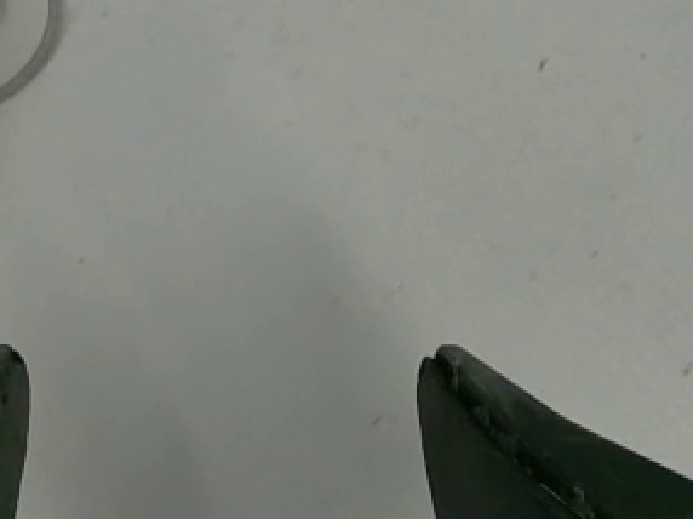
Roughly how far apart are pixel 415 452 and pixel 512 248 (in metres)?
0.07

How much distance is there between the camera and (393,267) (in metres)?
0.30

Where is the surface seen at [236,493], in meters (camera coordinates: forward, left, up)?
(0.289, 0.034, -0.071)

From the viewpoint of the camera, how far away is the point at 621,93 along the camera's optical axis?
12.39 inches

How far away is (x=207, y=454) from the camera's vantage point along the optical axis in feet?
0.96

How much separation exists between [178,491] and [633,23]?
0.21m

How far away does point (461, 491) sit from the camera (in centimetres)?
12.7

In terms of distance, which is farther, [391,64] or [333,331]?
[391,64]

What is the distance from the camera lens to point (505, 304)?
11.78 inches

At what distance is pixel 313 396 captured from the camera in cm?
29.5

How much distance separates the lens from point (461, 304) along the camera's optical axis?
30.0cm

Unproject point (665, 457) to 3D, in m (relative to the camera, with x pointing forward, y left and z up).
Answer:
(0.286, -0.090, -0.056)

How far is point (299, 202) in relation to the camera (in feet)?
1.02

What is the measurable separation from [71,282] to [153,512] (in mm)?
79

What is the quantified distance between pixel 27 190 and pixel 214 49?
81 millimetres

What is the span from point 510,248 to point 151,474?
131 millimetres

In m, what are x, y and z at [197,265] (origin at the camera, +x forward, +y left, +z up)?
(0.307, 0.049, -0.002)

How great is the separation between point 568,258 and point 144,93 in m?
0.15

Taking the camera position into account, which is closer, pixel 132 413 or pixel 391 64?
pixel 132 413

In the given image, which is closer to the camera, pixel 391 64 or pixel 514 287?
pixel 514 287

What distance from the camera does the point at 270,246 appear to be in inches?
12.12
